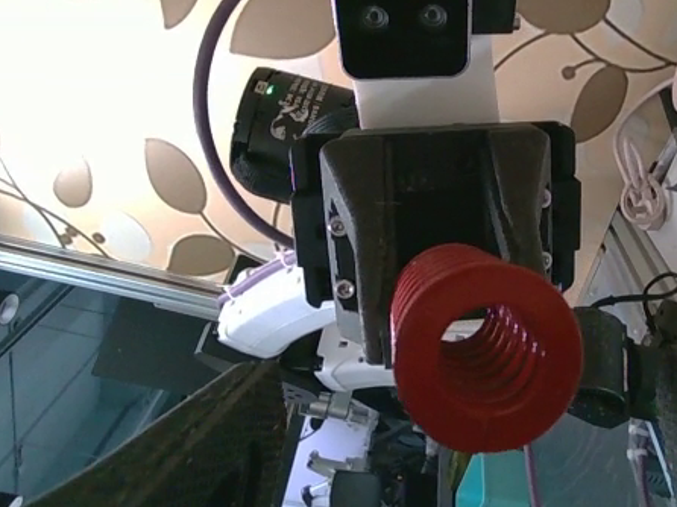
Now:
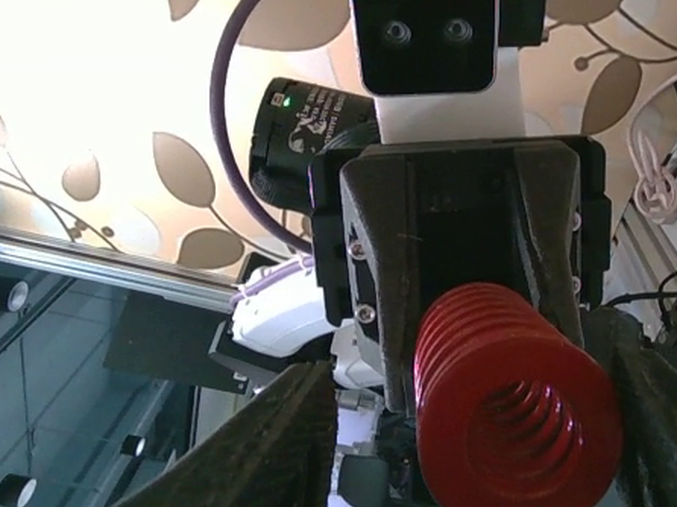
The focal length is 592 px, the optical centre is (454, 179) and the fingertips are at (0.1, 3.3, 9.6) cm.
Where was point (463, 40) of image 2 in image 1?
[438, 25]
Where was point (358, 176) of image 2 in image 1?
[338, 153]
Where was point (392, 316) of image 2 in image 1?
[370, 275]
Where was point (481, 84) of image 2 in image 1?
[456, 69]
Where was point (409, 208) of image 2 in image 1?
[386, 181]
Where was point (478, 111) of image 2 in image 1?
[455, 99]
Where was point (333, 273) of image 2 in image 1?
[313, 254]
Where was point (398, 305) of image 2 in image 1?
[376, 266]
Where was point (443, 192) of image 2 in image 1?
[420, 172]
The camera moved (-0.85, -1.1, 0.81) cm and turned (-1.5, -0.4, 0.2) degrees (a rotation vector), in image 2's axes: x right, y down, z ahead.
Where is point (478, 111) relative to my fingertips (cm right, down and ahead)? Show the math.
Match in image 1: (455, 99)
Lens distortion: small
Without the rotation = (455, 99) rotated by (1.5, 0.4, -0.2) degrees = (459, 83)
Disparity in y = 83 - 111 = -28 px
Pixels from centre = 83 - 179 = -96 px
Depth = (focal length * move down - pixels from centre * move ahead) / disparity = (592 * (-1.1) - (-96) * 0.81) / (-28) = (-651.2 - (-77.76)) / (-28) = -573.44 / (-28) = 20.5 cm
Right of the camera = (x - centre x) * depth / focal length = (478 - 454) * 20.5 / 592 = 0.8 cm
Down from the camera = (y - centre y) * depth / focal length = (111 - 179) * 20.5 / 592 = -2.4 cm
From the fingertips = (right, down, depth) - fingertips = (0.8, -2.4, 20.5) - (0.1, 3.3, 9.6) = (0.7, -5.7, 10.9) cm
Is that point where the fingertips would close? no
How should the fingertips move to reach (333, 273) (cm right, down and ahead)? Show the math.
Match in image 1: (313, 254)
Lens distortion: small
Without the rotation = (313, 254) rotated by (1.5, 0.4, -0.2) degrees = (318, 239)
Disparity in y = 239 - 273 = -34 px
Pixels from centre = 239 - 179 = 60 px
Depth = (focal length * move down - pixels from centre * move ahead) / disparity = (592 * (-1.1) - 60 * 0.81) / (-34) = (-651.2 - 48.6) / (-34) = -699.8 / (-34) = 20.6 cm
Right of the camera = (x - centre x) * depth / focal length = (333 - 454) * 20.6 / 592 = -4.2 cm
Down from the camera = (y - centre y) * depth / focal length = (273 - 179) * 20.6 / 592 = 3.3 cm
From the fingertips = (right, down, depth) - fingertips = (-4.2, 3.3, 20.6) - (0.1, 3.3, 9.6) = (-4.3, 0.0, 11.0) cm
Is that point where the fingertips would close? no
